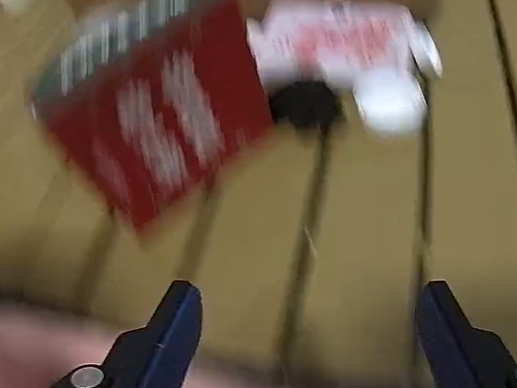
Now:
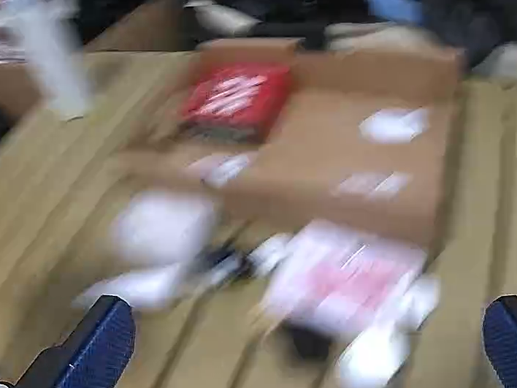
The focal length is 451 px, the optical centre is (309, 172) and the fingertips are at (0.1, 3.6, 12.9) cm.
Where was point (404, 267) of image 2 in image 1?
[401, 21]
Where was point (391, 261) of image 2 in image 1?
[385, 16]
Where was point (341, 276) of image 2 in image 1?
[336, 29]
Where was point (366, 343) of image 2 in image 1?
[381, 80]
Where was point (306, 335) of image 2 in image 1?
[302, 97]
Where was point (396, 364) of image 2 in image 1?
[420, 103]
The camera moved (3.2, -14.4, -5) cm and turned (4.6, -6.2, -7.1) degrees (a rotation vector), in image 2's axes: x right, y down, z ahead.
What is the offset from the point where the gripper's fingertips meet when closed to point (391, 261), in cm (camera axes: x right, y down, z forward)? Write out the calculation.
Same point in image 1: (385, 16)
Lens distortion: small
Without the rotation = (385, 16) rotated by (-4.6, 6.2, 7.1) degrees = (451, 65)
Parallax in y = 65 − 261 = -196 px
Pixels from centre = 65 − 172 = -107 px
Depth = (focal length × move down − pixels from centre × move ahead) / parallax = (451 × (-14.4) − (-107) × (-5)) / (-196) = (-6494.4 − 535) / (-196) = -7029.4 / (-196) = 35.9 cm
Right of the camera ≈ 6.6 cm
Down from the camera ≈ 7.2 cm
Offset = (right, down, depth) − fingertips = (6.6, 7.2, 35.9) − (0.1, 3.6, 12.9) = (6.5, 3.6, 23.0) cm
If I closed now, would that point be between the fingertips? no
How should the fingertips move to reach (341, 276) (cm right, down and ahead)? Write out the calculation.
Same point in image 1: (336, 29)
Lens distortion: small
Without the rotation = (336, 29) rotated by (-4.6, 6.2, 7.1) degrees = (400, 74)
Parallax in y = 74 − 276 = -202 px
Pixels from centre = 74 − 172 = -98 px
Depth = (focal length × move down − pixels from centre × move ahead) / parallax = (451 × (-14.4) − (-98) × (-5)) / (-202) = (-6494.4 − 490) / (-202) = -6984.4 / (-202) = 34.6 cm
Right of the camera = (x − centre x) × depth / focal length = (341 − 309) × 34.6 / 451 = 2.5 cm
Down from the camera = (y − centre y) × depth / focal length = (276 − 172) × 34.6 / 451 = 8.0 cm
Offset = (right, down, depth) − fingertips = (2.5, 8.0, 34.6) − (0.1, 3.6, 12.9) = (2.4, 4.4, 21.7) cm
If I closed now, would that point be between the fingertips? no
